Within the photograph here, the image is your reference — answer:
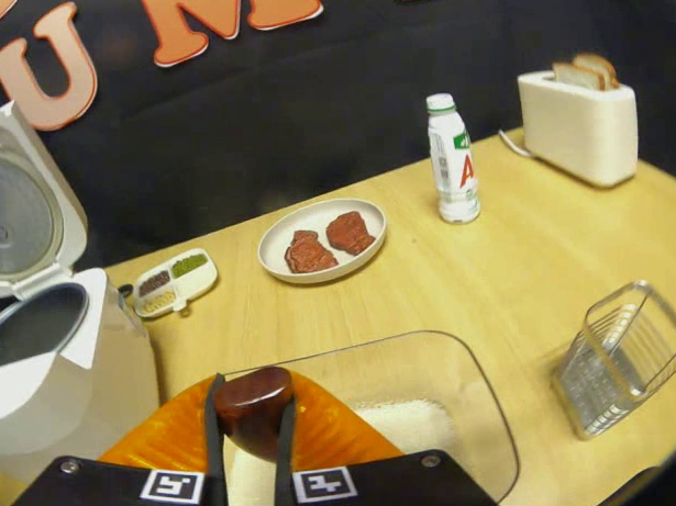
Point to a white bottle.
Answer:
(452, 159)

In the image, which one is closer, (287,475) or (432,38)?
(287,475)

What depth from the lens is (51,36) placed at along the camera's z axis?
441 millimetres

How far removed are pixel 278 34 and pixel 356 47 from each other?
16.1 cm

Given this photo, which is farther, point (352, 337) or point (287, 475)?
point (352, 337)

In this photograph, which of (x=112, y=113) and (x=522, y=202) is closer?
(x=522, y=202)

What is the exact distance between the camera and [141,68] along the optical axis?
556 mm

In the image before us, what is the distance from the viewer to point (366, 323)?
1.284 ft

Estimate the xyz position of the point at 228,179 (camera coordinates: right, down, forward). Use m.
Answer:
(-0.245, -0.189, 0.752)

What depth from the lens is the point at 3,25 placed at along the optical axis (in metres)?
0.364

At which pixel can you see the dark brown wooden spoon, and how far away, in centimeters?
(254, 404), 10.6 centimeters

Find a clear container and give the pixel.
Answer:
[474, 402]

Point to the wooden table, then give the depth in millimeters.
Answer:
(528, 258), 389 millimeters

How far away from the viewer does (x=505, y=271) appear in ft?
1.266

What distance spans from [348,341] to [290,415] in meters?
0.272

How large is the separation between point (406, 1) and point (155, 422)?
81.0cm

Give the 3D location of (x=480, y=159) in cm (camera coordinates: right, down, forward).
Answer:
(29.5, -19.7, 64.2)

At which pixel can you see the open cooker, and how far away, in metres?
(35, 381), 0.149 metres

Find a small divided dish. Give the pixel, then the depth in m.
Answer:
[174,279], 0.575 m

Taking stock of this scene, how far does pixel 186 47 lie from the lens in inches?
21.58

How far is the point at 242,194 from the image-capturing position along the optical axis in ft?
2.567

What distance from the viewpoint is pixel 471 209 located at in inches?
18.43

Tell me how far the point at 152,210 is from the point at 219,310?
0.458 m
